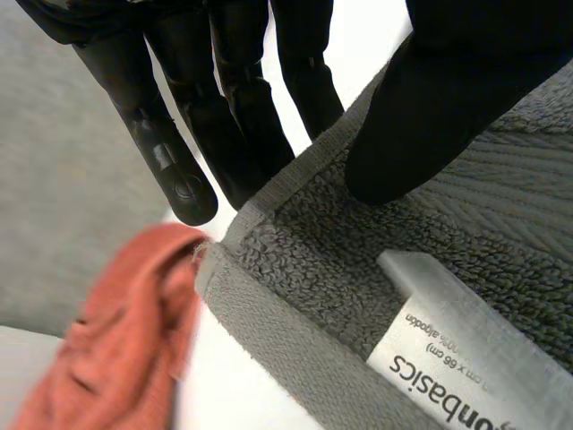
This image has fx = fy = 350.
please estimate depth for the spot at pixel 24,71 46.7 centimetres
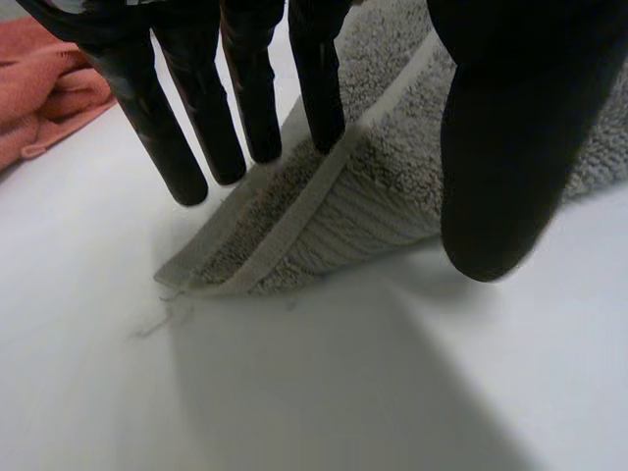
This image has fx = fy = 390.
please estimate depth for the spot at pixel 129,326 16.2 centimetres
